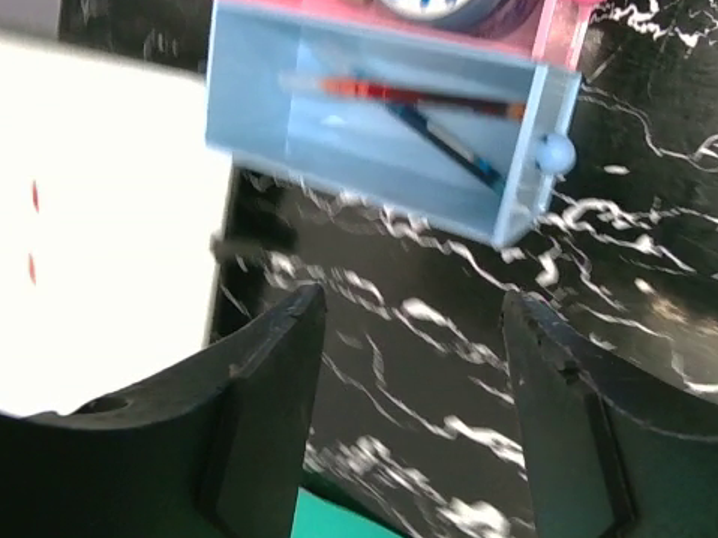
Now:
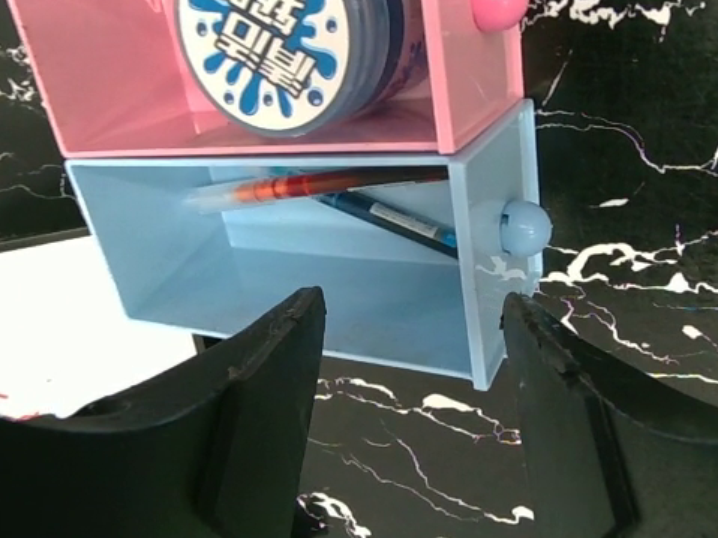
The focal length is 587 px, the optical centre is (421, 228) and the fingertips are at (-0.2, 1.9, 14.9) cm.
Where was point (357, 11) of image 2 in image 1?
out of view
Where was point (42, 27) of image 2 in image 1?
out of view
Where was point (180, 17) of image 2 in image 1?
out of view
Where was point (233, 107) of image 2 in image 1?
out of view
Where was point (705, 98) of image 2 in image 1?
[704, 106]
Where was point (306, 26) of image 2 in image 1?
out of view
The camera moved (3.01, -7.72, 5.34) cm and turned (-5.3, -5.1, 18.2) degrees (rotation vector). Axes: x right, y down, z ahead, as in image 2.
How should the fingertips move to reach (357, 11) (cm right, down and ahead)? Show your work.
Same point in image 1: out of view, so can't triangulate
Depth by eye ≈ 15.5 cm
Right of the camera = (x - centre x) * depth / focal length = (357 - 421) * 15.5 / 587 = -1.7 cm
Down from the camera = (y - centre y) * depth / focal length = (11 - 228) * 15.5 / 587 = -5.7 cm
From the fingertips = (right, down, depth) - fingertips = (-1.7, -5.7, 15.5) - (-0.2, 1.9, 14.9) = (-1.5, -7.6, 0.6) cm
Between the fingers? no
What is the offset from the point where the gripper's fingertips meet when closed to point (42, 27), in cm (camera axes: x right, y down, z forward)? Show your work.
Same point in image 1: out of view, so can't triangulate
Depth by eye ≈ 21.6 cm
Right of the camera ≈ -14.2 cm
Down from the camera ≈ -7.5 cm
From the fingertips = (right, down, depth) - fingertips = (-14.2, -7.5, 21.6) - (-0.2, 1.9, 14.9) = (-14.0, -9.4, 6.7) cm
Between the fingers? no
